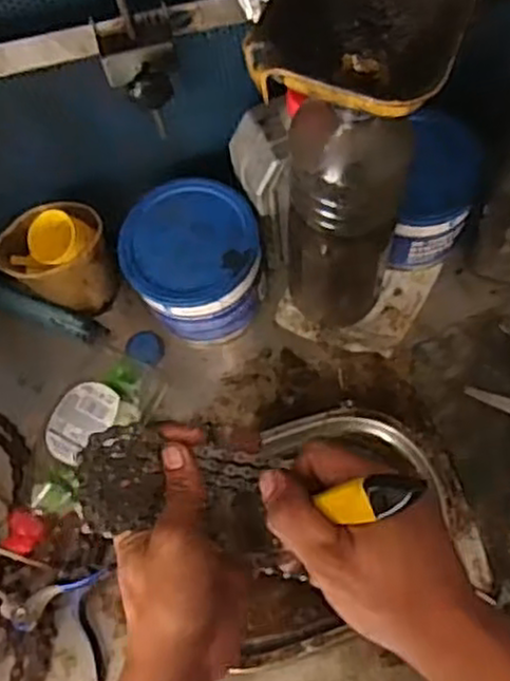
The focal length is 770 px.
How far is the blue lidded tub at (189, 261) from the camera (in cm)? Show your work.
Endpoints: (191, 178), (191, 343)
Real span ≈ 12.8 cm
Span in pixels = 343 − 178 = 165 px
Distance = focal length × real span / span in pixels = 770 × 12.8 / 165 = 59.7 cm
